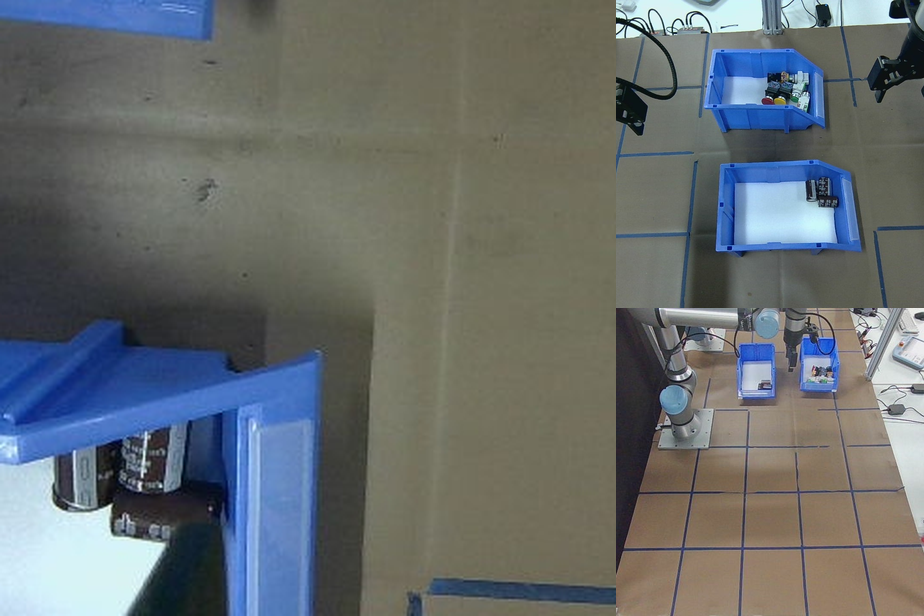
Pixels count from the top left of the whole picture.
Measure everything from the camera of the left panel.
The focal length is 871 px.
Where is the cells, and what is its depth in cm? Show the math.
Pixel: (146, 468)
Edge pixels: (123, 459), (183, 459)
Apparent span = 183 - 123 = 60 px
Physical span ≈ 2.7 cm
Distance from the camera = focal length · physical span / apparent span = 871 · 2.7 / 60 = 39.2 cm
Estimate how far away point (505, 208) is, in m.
0.431
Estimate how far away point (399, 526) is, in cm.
46.4
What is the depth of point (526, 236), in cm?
43.3
